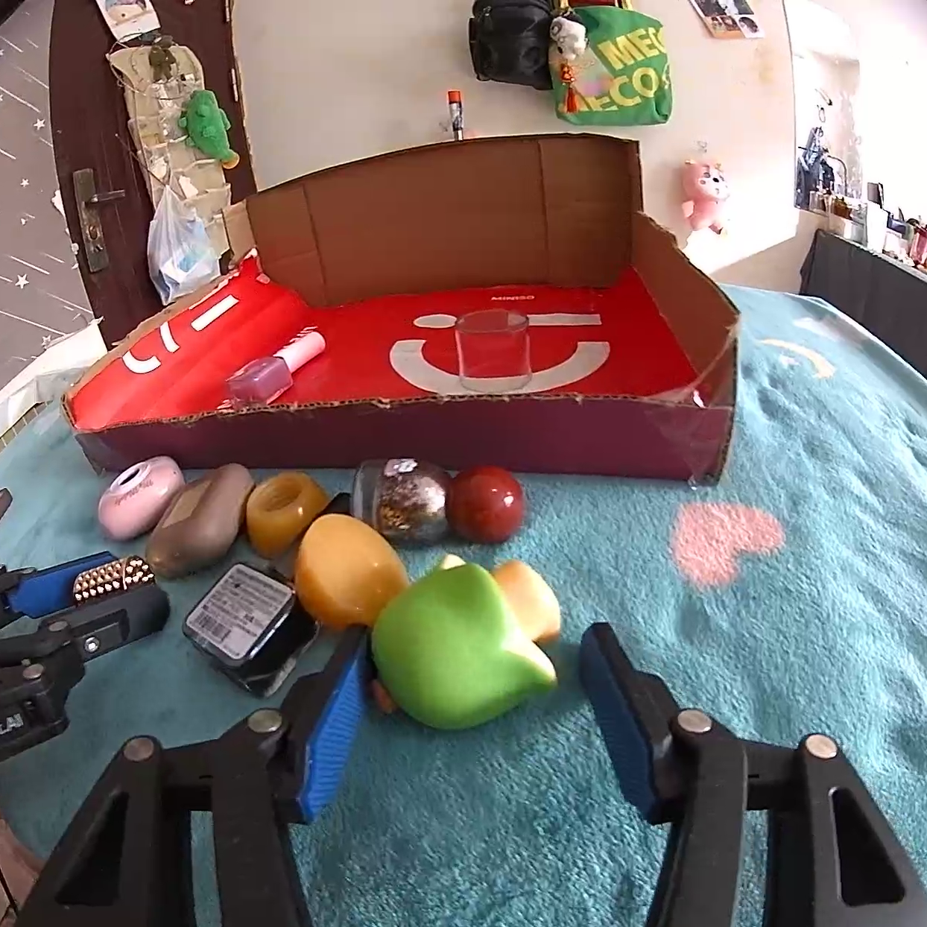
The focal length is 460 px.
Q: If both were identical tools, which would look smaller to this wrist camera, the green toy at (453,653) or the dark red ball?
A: The dark red ball.
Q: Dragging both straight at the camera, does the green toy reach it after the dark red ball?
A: No.
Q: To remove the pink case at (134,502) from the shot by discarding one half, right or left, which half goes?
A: Left.
